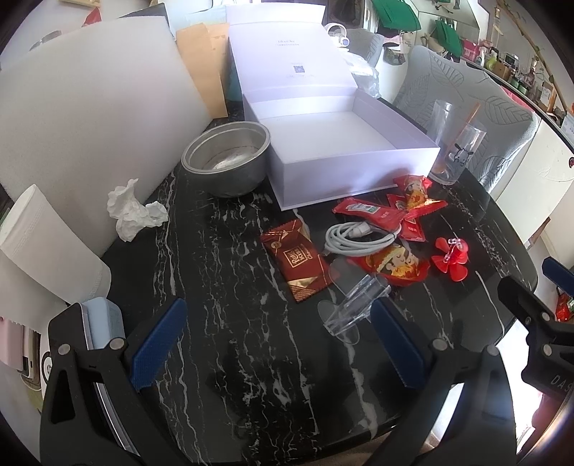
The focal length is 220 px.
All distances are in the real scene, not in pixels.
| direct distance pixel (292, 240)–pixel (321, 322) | 7.6 cm. |
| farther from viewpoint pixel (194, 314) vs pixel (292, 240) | Pixel (292, 240). |
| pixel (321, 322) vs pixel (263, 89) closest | Pixel (321, 322). |
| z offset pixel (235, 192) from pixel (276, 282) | 4.2 cm. |
